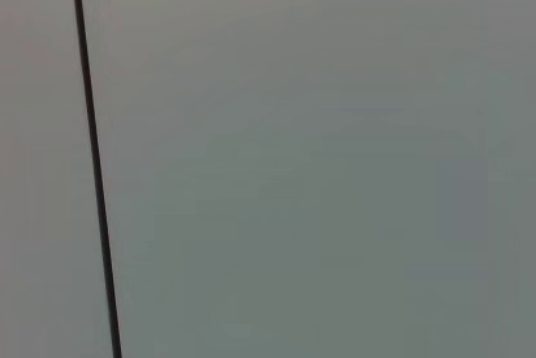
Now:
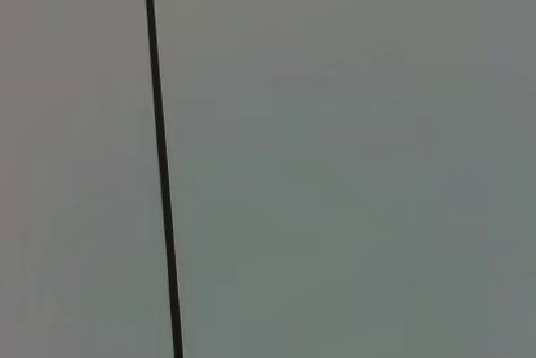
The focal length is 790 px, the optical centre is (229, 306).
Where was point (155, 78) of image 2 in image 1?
[99, 198]
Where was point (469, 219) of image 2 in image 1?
[401, 321]
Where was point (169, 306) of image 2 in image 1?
out of view
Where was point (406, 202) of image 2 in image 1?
[341, 307]
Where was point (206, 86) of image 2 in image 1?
[147, 204]
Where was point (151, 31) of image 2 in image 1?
[94, 155]
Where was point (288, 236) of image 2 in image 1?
[230, 343]
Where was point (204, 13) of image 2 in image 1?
[144, 137]
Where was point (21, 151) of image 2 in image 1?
out of view
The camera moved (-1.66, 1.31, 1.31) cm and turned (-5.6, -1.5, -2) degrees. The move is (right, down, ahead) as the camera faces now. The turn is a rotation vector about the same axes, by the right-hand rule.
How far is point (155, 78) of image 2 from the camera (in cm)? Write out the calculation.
Match in image 1: (99, 198)
Lens distortion: small
Without the rotation = (99, 198) rotated by (5.6, 1.5, 2) degrees = (123, 114)
Disparity in y = 114 - 78 = 36 px
Pixels from centre = 114 - 306 = -192 px
Depth = (focal length * move down - pixels from centre * move ahead) / disparity = (790 * 1.31 - (-192) * 1.31) / 36 = (1034.9 - (-251.52)) / 36 = 1286.42 / 36 = 35.7 cm
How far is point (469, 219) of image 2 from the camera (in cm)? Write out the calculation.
Match in image 1: (401, 321)
Lens distortion: small
Without the rotation = (401, 321) rotated by (5.6, 1.5, 2) degrees = (424, 250)
Disparity in x = 424 - 469 = -45 px
Pixels from centre = 424 - 229 = 195 px
Depth = (focal length * move right - pixels from centre * move ahead) / disparity = (790 * (-1.66) - 195 * 1.31) / (-45) = (-1311.4 - 255.45) / (-45) = -1566.85 / (-45) = 34.8 cm
